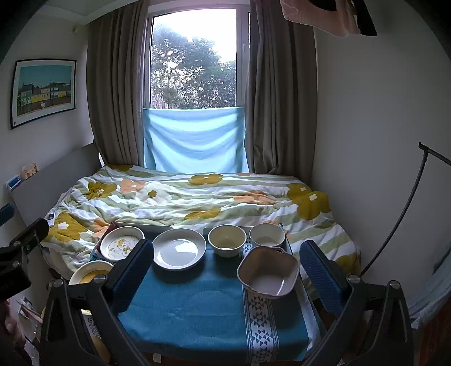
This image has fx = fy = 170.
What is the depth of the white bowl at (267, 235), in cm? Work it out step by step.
True span ≈ 11.6 cm
Edge pixels: (249, 235), (285, 235)
Span in the image = 285 - 249 = 36 px
Distance from the camera = focal length · true span / span in the image = 170 · 11.6 / 36 = 54.8 cm
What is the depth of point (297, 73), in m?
1.14
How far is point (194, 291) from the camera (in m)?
0.40
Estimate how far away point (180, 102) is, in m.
1.48
